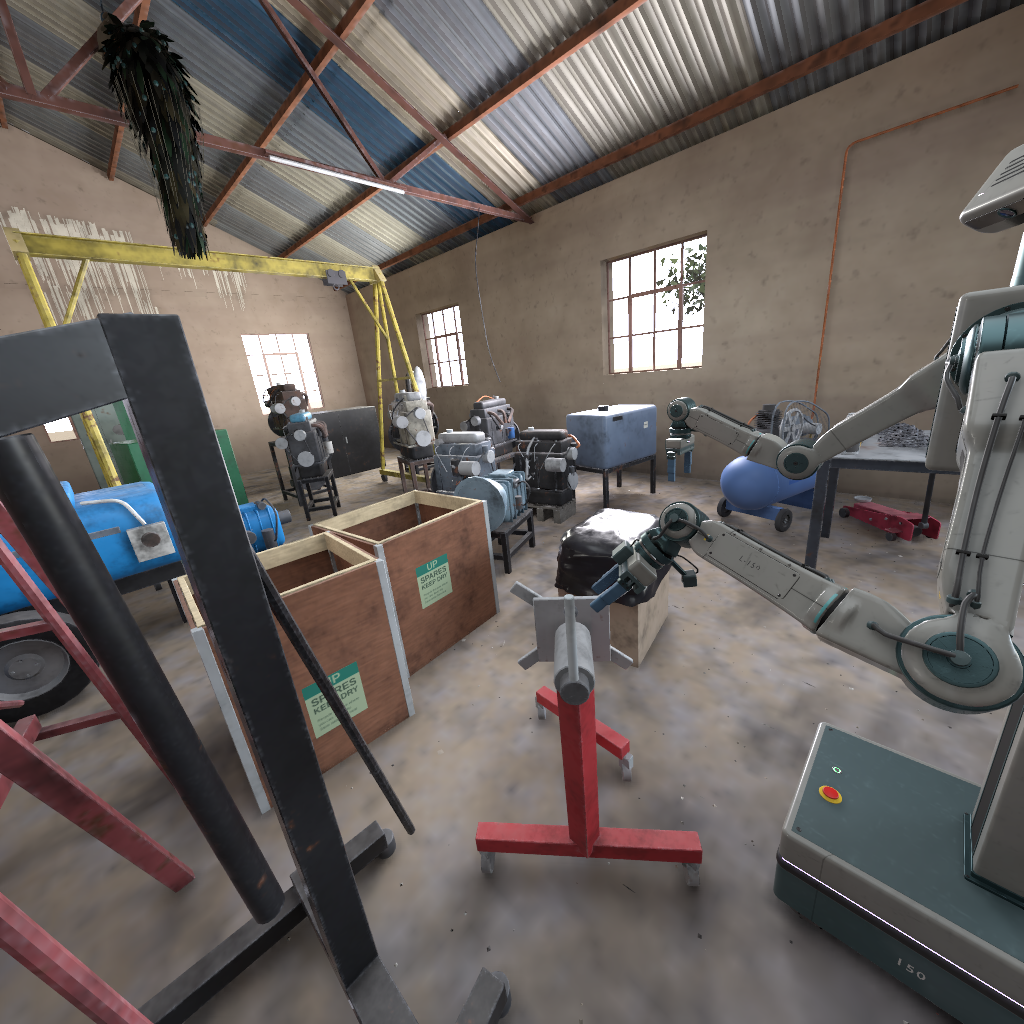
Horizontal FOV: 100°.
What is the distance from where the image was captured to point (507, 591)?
2.782 metres

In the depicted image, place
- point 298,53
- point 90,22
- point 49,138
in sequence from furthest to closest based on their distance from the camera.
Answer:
point 49,138 > point 90,22 > point 298,53

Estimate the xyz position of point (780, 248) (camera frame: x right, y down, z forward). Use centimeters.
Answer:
(236.0, -231.6, 374.3)

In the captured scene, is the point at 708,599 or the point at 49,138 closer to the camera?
the point at 708,599

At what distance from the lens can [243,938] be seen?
1.050 meters

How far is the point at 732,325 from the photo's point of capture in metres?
4.168

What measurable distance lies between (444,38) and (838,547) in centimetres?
501.5

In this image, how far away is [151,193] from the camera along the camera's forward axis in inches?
258.73

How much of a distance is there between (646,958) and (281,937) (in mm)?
915

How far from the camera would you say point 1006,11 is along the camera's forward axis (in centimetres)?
264.7

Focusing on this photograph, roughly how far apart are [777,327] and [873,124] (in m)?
1.422

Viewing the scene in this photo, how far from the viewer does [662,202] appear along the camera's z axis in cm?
428.2

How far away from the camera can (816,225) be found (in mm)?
3537

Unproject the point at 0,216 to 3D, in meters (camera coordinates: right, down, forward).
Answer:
(-6.732, -3.889, 5.604)

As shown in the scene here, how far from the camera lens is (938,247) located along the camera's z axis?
3.114 meters

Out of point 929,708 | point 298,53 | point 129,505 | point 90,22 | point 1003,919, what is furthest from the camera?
point 90,22

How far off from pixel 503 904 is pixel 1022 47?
17.359 feet

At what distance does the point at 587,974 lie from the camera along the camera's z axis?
1002 millimetres

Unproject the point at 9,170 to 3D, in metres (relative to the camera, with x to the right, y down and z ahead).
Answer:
(-6.627, -4.504, 5.615)

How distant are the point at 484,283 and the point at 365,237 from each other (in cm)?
222.2

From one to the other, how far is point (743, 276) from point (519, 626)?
3900 millimetres

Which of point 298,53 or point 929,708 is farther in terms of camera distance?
point 298,53

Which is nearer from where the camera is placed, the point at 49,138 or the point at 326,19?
the point at 326,19
